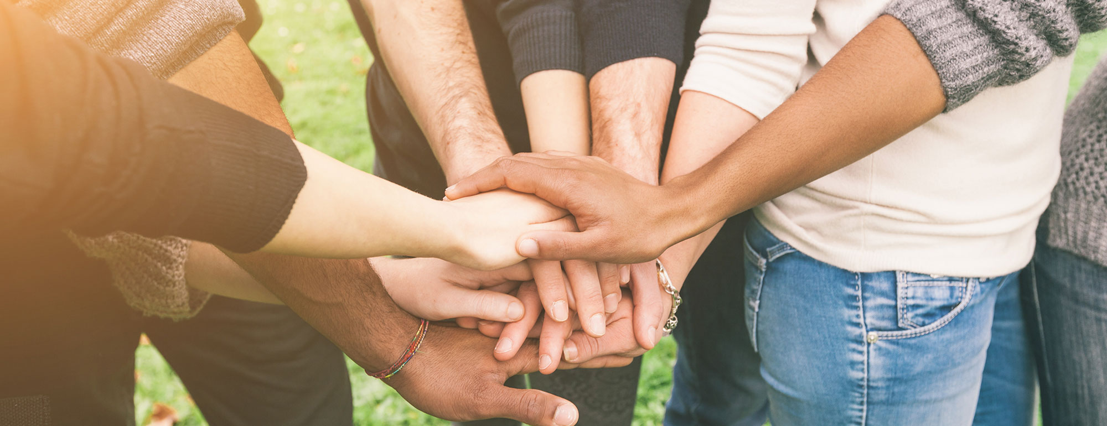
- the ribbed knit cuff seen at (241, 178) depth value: 52.1 cm
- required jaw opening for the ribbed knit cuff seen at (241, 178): 9.3 cm
